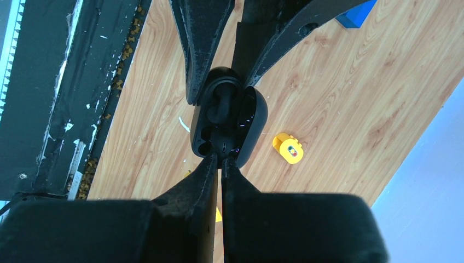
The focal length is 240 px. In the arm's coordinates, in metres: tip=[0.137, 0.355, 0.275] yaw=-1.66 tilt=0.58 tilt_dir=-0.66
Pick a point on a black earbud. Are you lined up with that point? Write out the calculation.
Black earbud: pixel (223, 146)
Going straight down, the gripper lands at: (174, 83)
Offset right in the picture: about 0.001 m
Offset up in the picture: about 0.009 m, ignoring height (the point only appears below the landing spot because of the viewpoint)
Picture right, in the arm's axes = (cos(yaw), sin(yaw)) = (cos(-1.66), sin(-1.66)) = (-0.089, -0.996)
Picture up, in the arm's axes = (-sin(yaw), cos(yaw)) = (0.996, -0.089)
Move = offset right * picture right + offset up * picture up = 0.001 * (-0.089, -0.996) + 0.009 * (0.996, -0.089) = (0.009, -0.002) m
Goal = tip + move = (0.137, 0.355) + (0.009, -0.002) = (0.146, 0.353) m
Distance to move = sqrt(0.009^2 + (-0.002)^2) = 0.009 m
Lined up (within 0.02 m)? 0.009 < 0.02, so yes
